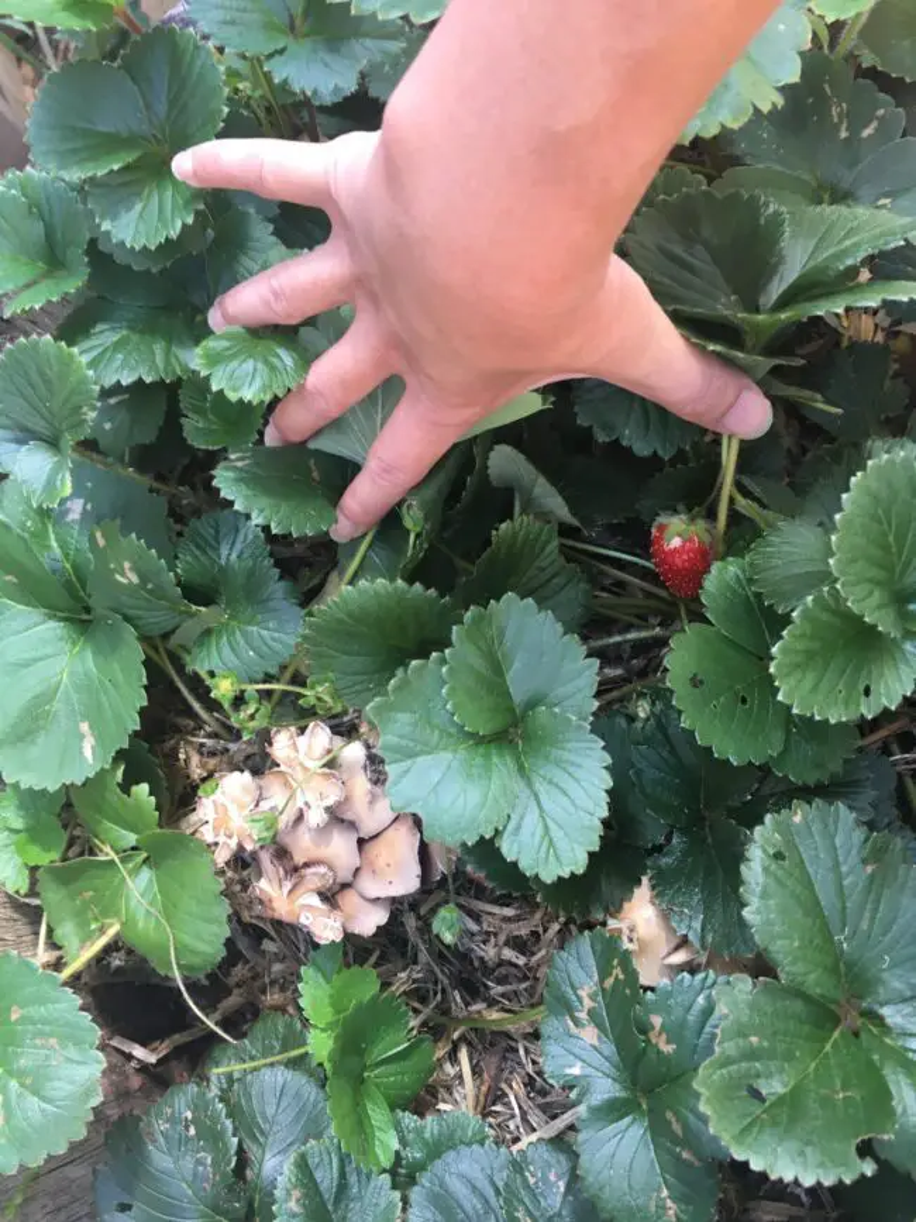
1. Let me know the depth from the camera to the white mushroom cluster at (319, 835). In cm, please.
Roughly 41.7 cm
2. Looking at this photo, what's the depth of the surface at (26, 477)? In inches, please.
Roughly 16.4 in
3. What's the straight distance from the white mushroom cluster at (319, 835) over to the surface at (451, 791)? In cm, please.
Roughly 6.1 cm
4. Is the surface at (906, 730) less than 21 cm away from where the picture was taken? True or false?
False
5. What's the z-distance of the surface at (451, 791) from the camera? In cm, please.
Roughly 37.6 cm
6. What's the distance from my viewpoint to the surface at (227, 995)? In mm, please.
Roughly 478 mm
